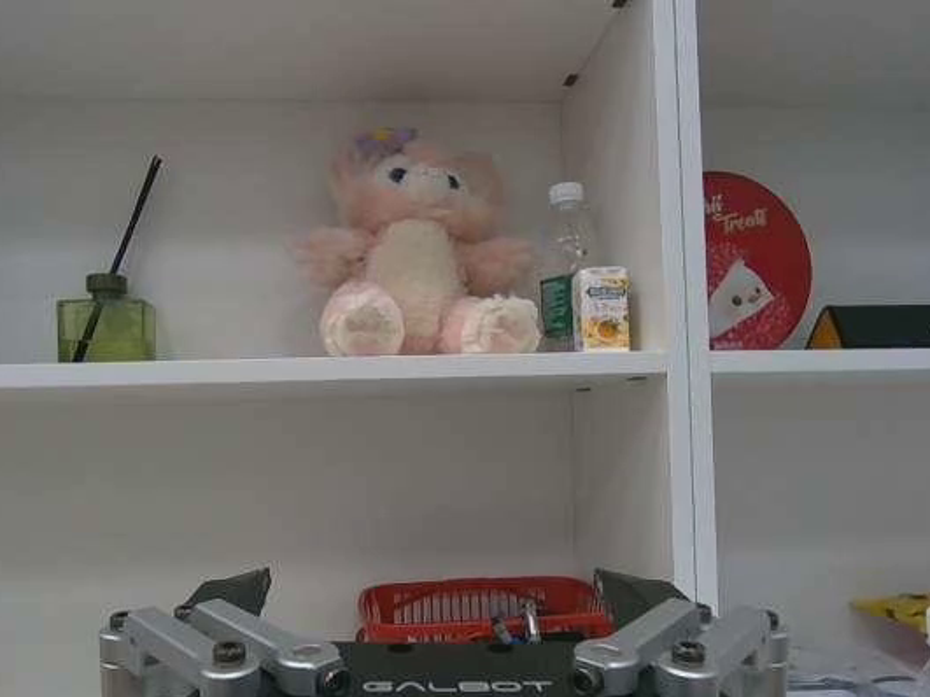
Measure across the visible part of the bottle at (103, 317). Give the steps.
Actual size ≈ 9.6 cm
Opposite edges: (58, 317), (153, 317)
Size in the image = 153 - 58 = 95 px
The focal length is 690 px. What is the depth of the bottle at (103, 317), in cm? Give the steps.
Depth = focal length · actual size / size in the image = 690 · 9.6 / 95 = 69.7 cm
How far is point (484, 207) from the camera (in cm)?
72.3
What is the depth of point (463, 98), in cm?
78.6
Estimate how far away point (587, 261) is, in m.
0.646
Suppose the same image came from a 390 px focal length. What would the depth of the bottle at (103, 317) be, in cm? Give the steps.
Depth = focal length · actual size / size in the image = 390 · 9.6 / 95 = 39.4 cm
